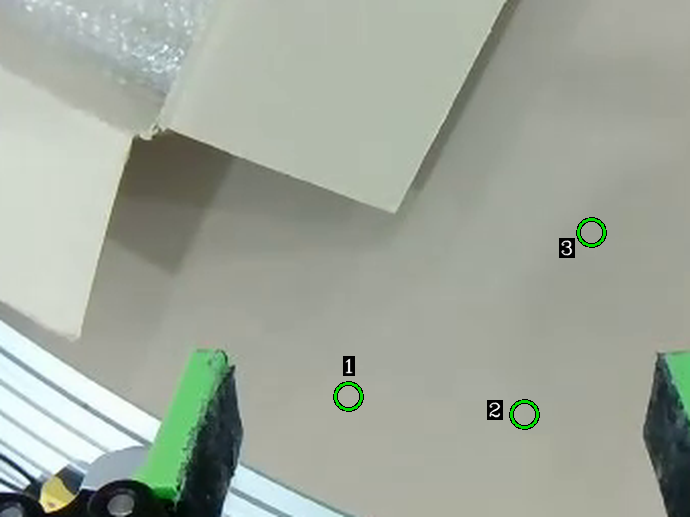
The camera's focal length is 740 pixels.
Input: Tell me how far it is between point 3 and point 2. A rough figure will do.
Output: 5 inches
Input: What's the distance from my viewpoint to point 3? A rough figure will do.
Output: 16 inches
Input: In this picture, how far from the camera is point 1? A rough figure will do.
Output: 17 inches
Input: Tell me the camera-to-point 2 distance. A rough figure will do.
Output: 17 inches
